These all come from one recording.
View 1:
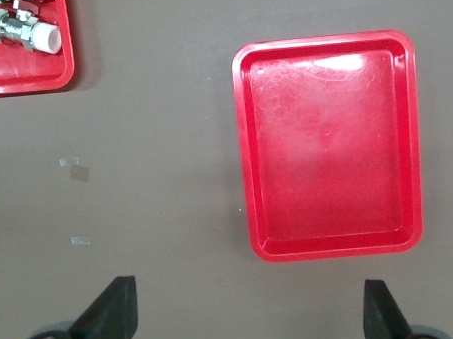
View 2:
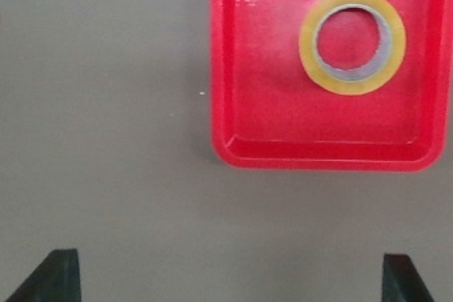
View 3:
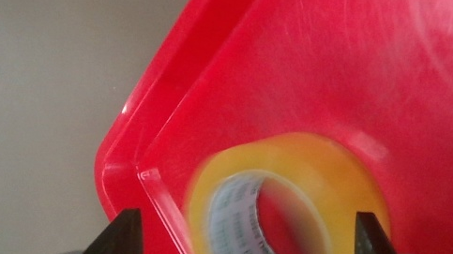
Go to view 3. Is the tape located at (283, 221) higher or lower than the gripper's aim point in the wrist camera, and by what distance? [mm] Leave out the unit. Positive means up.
-40
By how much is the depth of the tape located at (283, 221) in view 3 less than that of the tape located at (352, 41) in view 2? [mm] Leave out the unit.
343
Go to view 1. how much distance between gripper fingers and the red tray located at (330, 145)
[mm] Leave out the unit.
448
